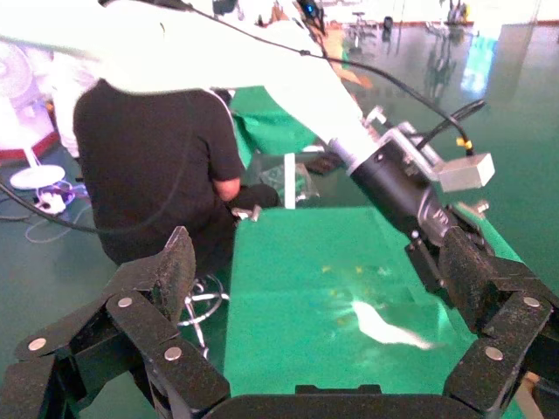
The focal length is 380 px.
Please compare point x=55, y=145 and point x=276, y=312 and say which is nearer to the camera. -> point x=276, y=312
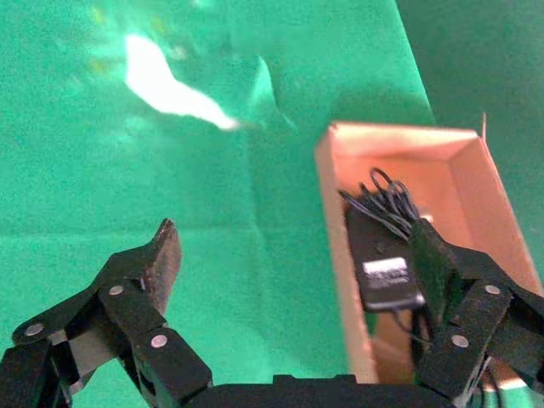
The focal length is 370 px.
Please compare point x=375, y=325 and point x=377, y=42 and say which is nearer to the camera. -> point x=375, y=325
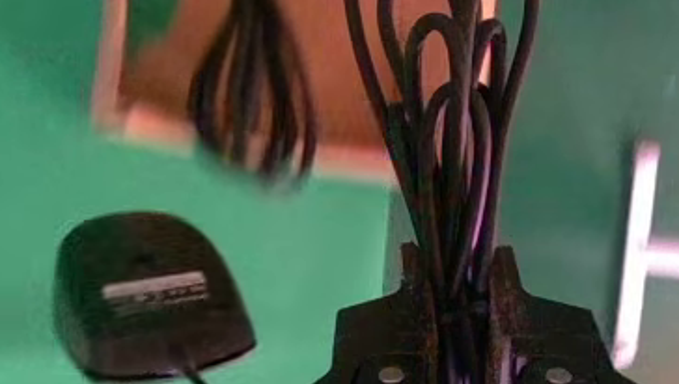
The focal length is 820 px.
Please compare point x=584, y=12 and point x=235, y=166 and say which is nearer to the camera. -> point x=235, y=166
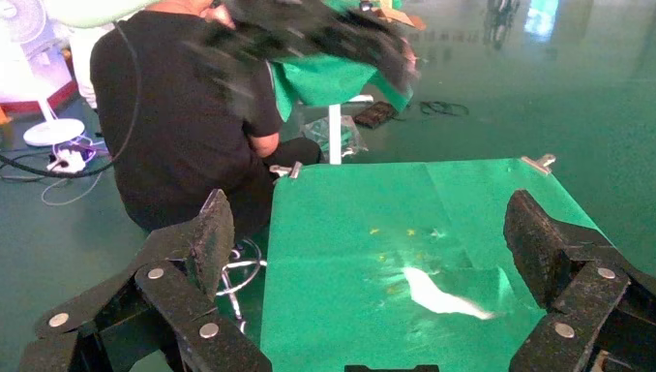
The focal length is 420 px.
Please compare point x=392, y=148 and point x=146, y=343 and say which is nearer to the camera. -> point x=146, y=343
